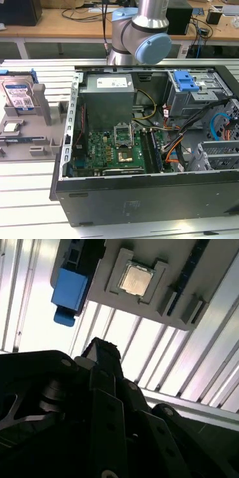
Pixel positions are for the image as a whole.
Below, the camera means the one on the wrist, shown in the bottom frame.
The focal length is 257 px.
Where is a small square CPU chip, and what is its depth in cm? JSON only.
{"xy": [135, 279], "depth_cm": 31.6}
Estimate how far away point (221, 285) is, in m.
0.338
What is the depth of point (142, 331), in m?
0.375
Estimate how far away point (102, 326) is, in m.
0.372
